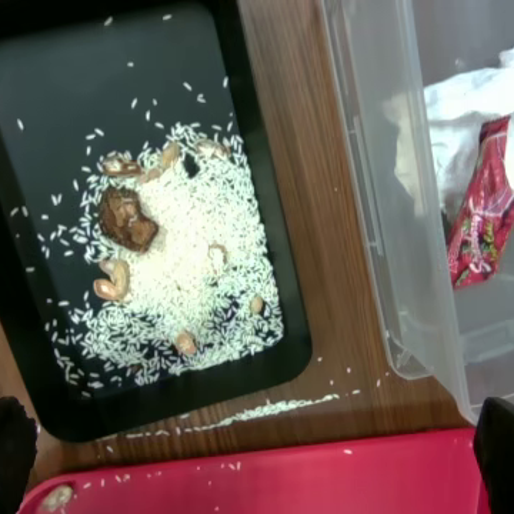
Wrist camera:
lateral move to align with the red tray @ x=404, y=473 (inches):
right: 5.2
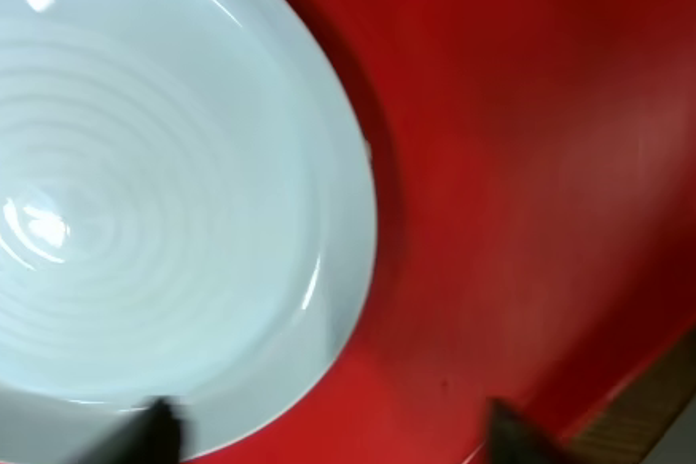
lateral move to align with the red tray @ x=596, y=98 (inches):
right: 3.2
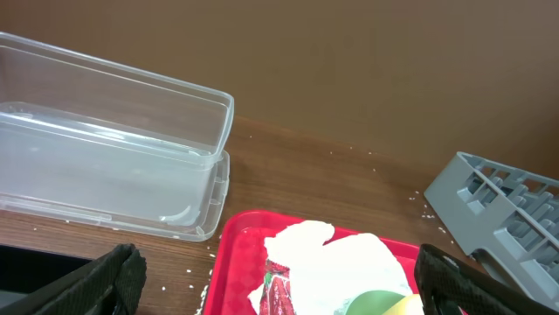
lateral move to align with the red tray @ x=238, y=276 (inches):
left: 1.6
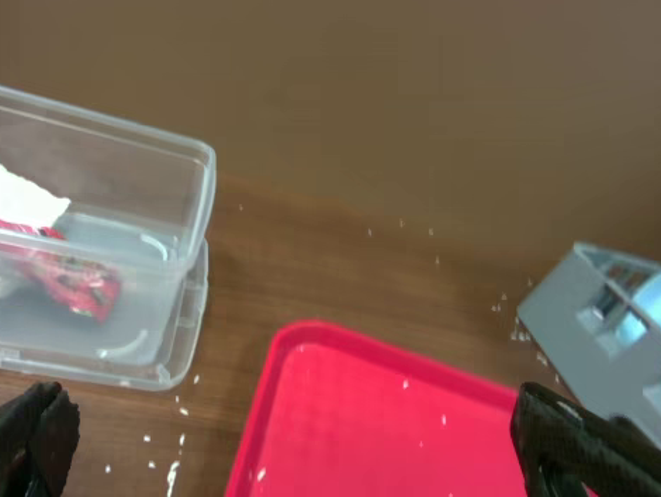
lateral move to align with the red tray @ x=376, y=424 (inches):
right: 2.4
